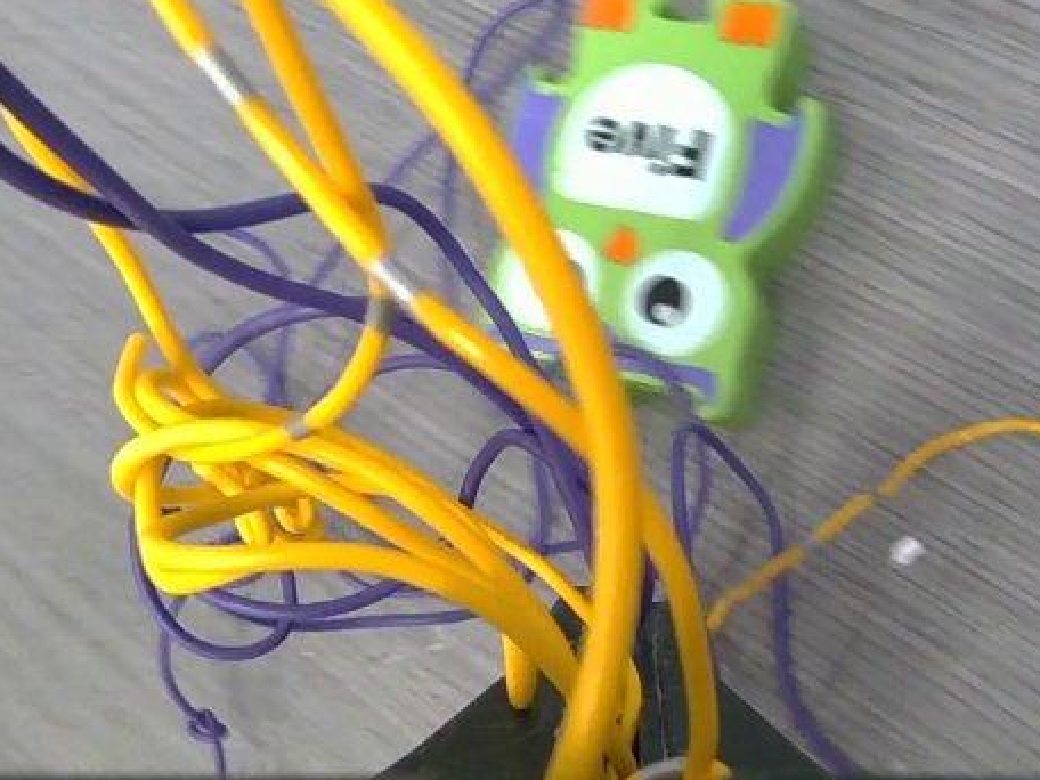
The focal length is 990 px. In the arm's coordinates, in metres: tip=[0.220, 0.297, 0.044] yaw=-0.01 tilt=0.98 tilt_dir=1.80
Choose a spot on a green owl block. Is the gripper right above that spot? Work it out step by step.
Green owl block: at (671, 142)
Spot straight below the gripper: (680, 612)
Offset right in the picture ≈ 0.004 m
Offset up in the picture ≈ 0.078 m
Picture right, in the arm's axes = (cos(yaw), sin(yaw)) = (cos(-0.01), sin(-0.01)) = (1.000, -0.010)
Picture up, in the arm's axes = (-sin(yaw), cos(yaw)) = (0.010, 1.000)
Move = offset right · picture right + offset up · picture up = 0.004 · (1.000, -0.010) + 0.078 · (0.010, 1.000) = (0.005, 0.078) m
Goal = tip + move = (0.220, 0.297) + (0.005, 0.078) = (0.225, 0.375) m
Distance to move = √(0.005² + 0.078²) = 0.078 m
Lined up (within 0.02 m)? 0.078 ≥ 0.02, so no
